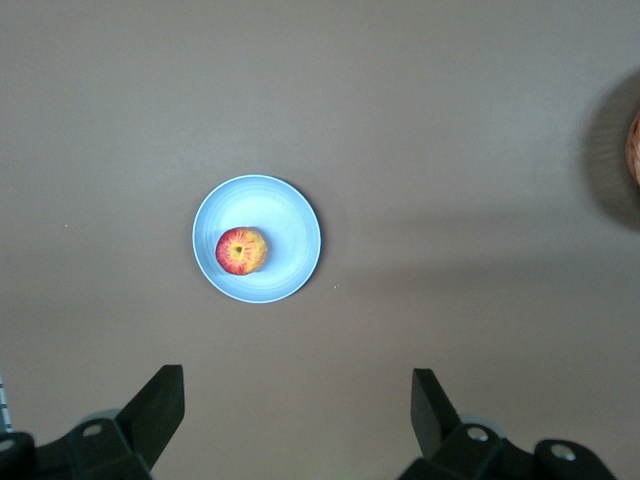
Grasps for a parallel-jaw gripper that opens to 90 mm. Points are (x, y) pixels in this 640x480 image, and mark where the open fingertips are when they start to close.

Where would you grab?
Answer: [[228, 223], [260, 273]]

